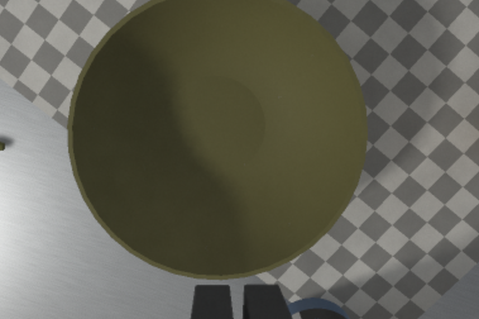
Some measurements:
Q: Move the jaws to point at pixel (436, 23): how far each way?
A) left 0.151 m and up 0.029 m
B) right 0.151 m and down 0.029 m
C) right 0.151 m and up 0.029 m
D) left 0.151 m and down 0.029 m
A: C
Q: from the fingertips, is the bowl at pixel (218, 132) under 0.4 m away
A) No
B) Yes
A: B
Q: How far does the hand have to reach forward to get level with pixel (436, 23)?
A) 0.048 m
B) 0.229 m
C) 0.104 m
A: B
